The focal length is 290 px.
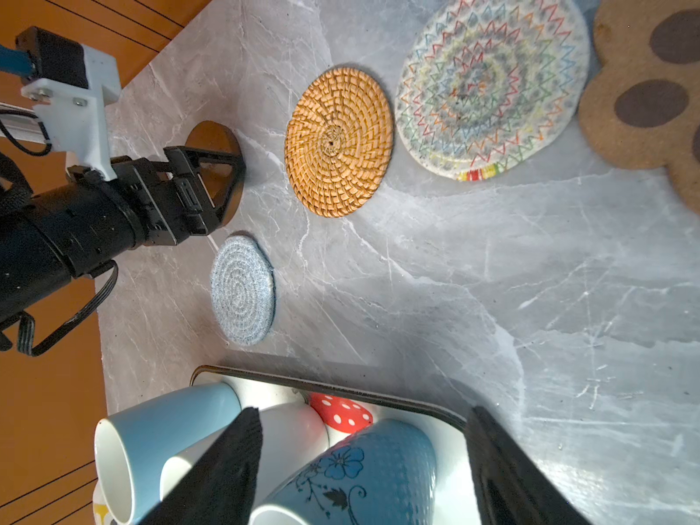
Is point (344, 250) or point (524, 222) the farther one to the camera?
point (344, 250)

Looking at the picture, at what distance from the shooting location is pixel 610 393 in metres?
0.146

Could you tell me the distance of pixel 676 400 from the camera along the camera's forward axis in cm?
13.1

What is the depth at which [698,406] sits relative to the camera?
0.417ft

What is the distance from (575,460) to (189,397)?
0.324 meters

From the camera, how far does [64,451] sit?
607 mm

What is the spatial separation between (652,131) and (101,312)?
781mm

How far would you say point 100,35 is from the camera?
406mm

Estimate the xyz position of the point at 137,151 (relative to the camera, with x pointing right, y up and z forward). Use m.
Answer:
(-0.315, 0.156, 0.456)

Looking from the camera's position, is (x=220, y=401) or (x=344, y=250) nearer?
(x=344, y=250)

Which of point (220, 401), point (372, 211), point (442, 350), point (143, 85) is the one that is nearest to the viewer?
point (442, 350)

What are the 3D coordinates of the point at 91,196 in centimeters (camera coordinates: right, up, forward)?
(-18.6, 4.5, 22.5)

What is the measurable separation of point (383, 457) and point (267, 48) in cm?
32.6

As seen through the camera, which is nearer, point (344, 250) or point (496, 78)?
point (496, 78)

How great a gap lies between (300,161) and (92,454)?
75.7cm

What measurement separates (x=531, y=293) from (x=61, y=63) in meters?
0.335

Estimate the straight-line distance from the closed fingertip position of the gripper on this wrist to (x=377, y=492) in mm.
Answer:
77

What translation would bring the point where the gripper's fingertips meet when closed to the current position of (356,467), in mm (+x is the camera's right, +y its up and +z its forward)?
(-1, -51, 59)

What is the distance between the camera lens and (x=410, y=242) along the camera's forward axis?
0.677ft

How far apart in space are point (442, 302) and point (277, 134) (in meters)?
0.206

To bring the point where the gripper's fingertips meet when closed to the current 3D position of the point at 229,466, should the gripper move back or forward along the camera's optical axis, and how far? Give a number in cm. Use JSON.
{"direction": "back", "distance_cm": 1.9}

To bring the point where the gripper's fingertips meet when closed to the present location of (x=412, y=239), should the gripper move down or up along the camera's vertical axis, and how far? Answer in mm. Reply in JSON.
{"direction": "up", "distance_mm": 63}

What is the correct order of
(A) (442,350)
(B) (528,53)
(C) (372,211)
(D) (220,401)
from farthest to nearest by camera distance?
(D) (220,401)
(C) (372,211)
(A) (442,350)
(B) (528,53)

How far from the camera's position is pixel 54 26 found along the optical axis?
0.386 metres

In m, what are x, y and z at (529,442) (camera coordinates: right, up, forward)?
(0.107, -0.099, 0.170)

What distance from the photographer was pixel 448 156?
17.9 cm

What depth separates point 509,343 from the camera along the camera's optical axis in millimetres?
172
